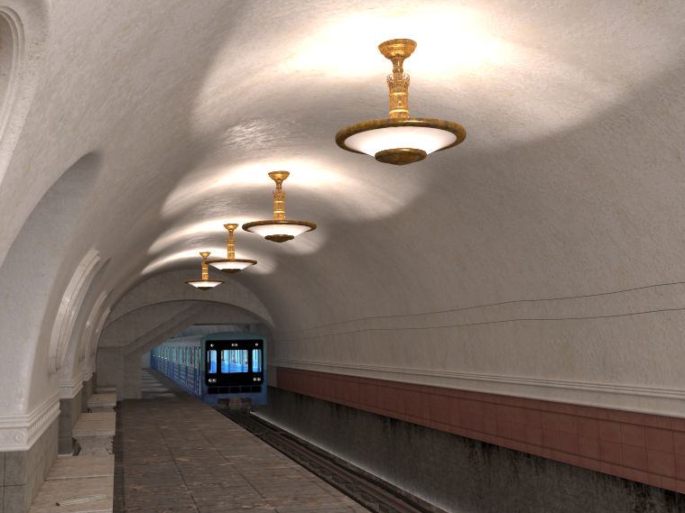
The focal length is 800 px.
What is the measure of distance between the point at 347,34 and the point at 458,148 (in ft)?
9.36

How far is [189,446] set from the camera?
1358 centimetres

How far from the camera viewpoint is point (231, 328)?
113 feet

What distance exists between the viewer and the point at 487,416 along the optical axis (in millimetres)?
11145

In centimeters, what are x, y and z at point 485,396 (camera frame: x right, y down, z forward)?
(199, 194, 1120)

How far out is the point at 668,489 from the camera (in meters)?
7.53

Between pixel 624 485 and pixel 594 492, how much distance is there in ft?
1.95

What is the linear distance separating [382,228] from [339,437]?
26.7 ft

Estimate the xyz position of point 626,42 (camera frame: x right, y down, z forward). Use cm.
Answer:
(197, -148, 554)

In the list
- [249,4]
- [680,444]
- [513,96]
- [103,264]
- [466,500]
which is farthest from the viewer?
[466,500]

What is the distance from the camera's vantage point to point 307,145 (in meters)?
9.38

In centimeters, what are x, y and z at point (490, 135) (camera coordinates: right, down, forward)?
(144, -118, 779)

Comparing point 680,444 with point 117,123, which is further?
point 680,444

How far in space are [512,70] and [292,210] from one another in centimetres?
743

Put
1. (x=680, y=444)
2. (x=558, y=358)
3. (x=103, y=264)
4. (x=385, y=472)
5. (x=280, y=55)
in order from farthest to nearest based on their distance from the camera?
(x=385, y=472) → (x=103, y=264) → (x=558, y=358) → (x=680, y=444) → (x=280, y=55)

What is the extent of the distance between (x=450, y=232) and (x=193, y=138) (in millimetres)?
4396

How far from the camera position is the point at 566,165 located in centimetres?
746

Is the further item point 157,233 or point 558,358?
point 157,233

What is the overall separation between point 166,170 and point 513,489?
6220 millimetres

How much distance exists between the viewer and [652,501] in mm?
7894

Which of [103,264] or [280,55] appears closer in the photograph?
[280,55]

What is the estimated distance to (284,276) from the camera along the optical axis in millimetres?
19801

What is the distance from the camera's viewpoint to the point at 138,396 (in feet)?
85.9
